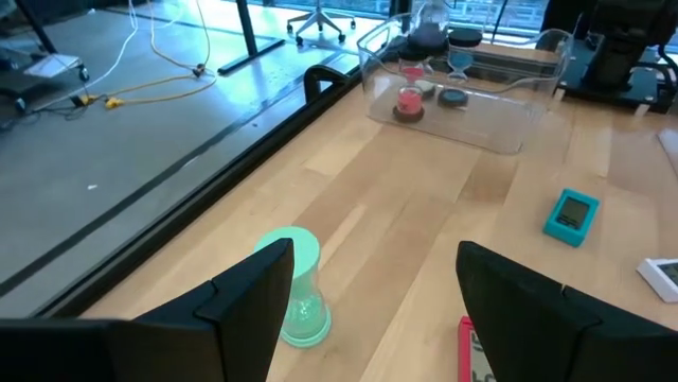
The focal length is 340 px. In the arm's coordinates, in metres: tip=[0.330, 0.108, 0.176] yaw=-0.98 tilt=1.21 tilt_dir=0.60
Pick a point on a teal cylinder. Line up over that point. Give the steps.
Teal cylinder: at (307, 324)
Spot straight below the gripper: below the image
Gap right in the image: about -0.041 m
Gap up in the image: about 0.066 m
Image right, in the arm's axes = (cos(yaw), sin(yaw)) = (cos(-0.98), sin(-0.98)) = (0.557, -0.830)
Image up, in the arm's axes = (-sin(yaw), cos(yaw)) = (0.830, 0.557)
Move = gap right * image right + gap up * image up = -0.041 * (0.557, -0.830) + 0.066 * (0.830, 0.557) = (0.032, 0.071) m
Target = tip + move = (0.330, 0.108) + (0.032, 0.071) = (0.362, 0.179) m
Length of the move = sqrt(0.032^2 + 0.071^2) = 0.078 m
Lined up already (within 0.02 m)? 0.078 >= 0.02, so no
